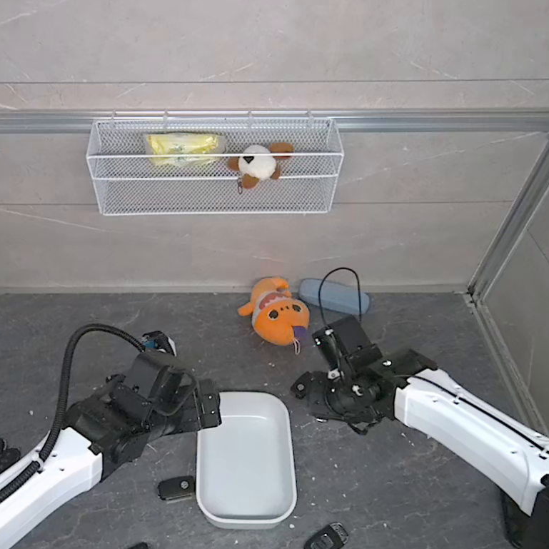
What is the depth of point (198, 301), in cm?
121.2
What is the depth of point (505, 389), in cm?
107.2
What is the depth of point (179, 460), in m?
0.959
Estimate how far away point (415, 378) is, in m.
0.598
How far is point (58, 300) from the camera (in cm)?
122.5
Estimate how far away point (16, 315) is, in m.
1.199
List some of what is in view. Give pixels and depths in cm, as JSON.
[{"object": "black silver car key", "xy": [319, 545], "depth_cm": 84.5}, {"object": "brown white plush dog", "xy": [250, 172], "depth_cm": 87.4}]
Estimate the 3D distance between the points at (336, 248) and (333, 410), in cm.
52.4
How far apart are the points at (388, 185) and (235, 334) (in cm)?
44.0
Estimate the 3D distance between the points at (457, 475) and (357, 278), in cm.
44.8
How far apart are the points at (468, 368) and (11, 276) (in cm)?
104.6
